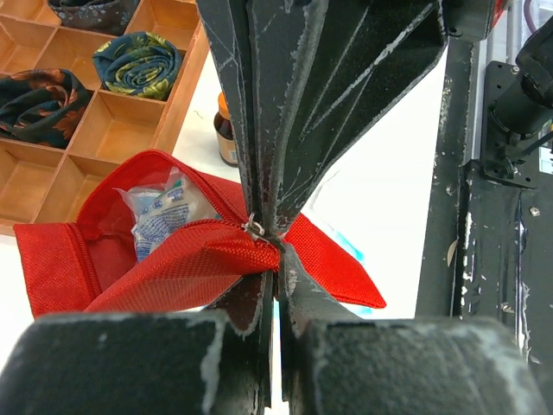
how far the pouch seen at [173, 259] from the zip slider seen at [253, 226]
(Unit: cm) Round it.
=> Around 3 cm, point to point.
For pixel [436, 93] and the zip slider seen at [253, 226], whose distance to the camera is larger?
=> pixel [436, 93]
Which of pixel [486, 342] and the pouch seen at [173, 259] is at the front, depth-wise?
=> Pixel [486, 342] is closer.
